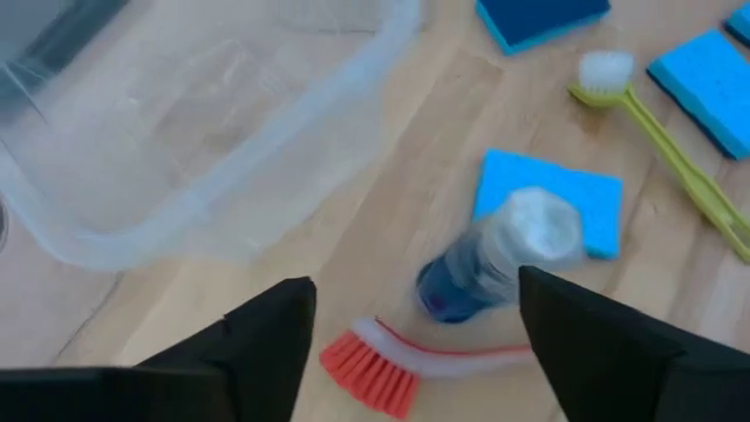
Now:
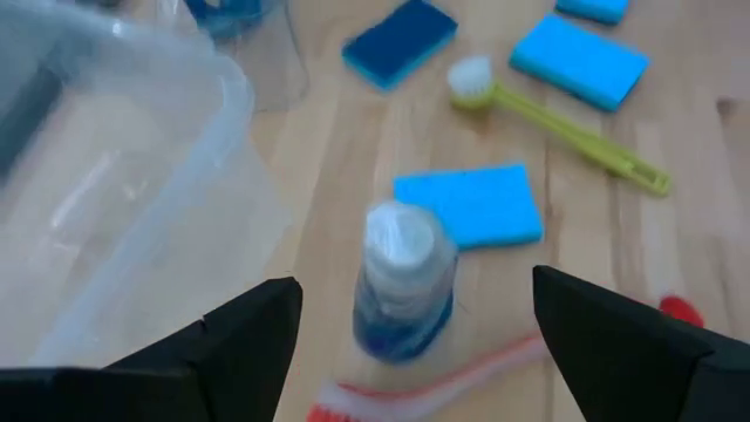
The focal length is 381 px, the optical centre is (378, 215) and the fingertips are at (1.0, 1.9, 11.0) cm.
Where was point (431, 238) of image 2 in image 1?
[574, 242]
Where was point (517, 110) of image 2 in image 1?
[637, 123]
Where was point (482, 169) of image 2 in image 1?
[577, 170]
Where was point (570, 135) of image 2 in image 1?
[679, 166]
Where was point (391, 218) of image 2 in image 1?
[539, 207]
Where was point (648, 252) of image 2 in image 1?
[709, 312]
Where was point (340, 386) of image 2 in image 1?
[376, 319]
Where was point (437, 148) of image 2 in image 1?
[540, 132]
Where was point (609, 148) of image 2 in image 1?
[716, 195]
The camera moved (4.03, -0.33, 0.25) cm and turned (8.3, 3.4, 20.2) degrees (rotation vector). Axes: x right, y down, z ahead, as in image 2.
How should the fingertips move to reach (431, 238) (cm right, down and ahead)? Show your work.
Same point in image 1: (574, 242)
Lens distortion: small
With the camera's turn undone = (574, 242) rotated by (-8.3, -3.4, -20.2) degrees = (555, 231)
Shift in x = 555 − 431 = 124 px
Pixels from centre = 555 − 378 = 177 px
Depth = (focal length × move right − pixels from centre × move ahead) ÷ shift = (381 × 4.03 − 177 × 0.25) ÷ 124 = (1535.43 − 44.25) ÷ 124 = 1491.18 ÷ 124 = 12.0 cm
Right of the camera = (x − centre x) × depth ÷ focal length = (431 − 378) × 12.0 ÷ 381 = 1.7 cm
Down from the camera = (y − centre y) × depth ÷ focal length = (238 − 215) × 12.0 ÷ 381 = 0.7 cm
Offset = (right, down, depth) − fingertips = (1.7, 0.7, 12.0) − (1.0, 1.9, 11.0) = (0.7, -1.2, 1.0) cm
Between the fingers? maybe
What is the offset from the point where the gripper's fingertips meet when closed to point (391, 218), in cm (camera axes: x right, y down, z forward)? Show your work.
Same point in image 1: (539, 207)
Lens distortion: small
With the camera's turn undone = (539, 207) rotated by (-8.3, -3.4, -20.2) degrees = (510, 211)
Shift in x = 510 − 391 = 119 px
Pixels from centre = 510 − 378 = 132 px
Depth = (focal length × move right − pixels from centre × move ahead) ÷ shift = (381 × 4.03 − 132 × 0.25) ÷ 119 = (1535.43 − 33) ÷ 119 = 1502.43 ÷ 119 = 12.6 cm
Right of the camera = (x − centre x) × depth ÷ focal length = (391 − 378) × 12.6 ÷ 381 = 0.4 cm
Down from the camera = (y − centre y) × depth ÷ focal length = (218 − 215) × 12.6 ÷ 381 = 0.1 cm
Offset = (right, down, depth) − fingertips = (0.4, 0.1, 12.6) − (1.0, 1.9, 11.0) = (-0.6, -1.8, 1.6) cm
Between the fingers? no
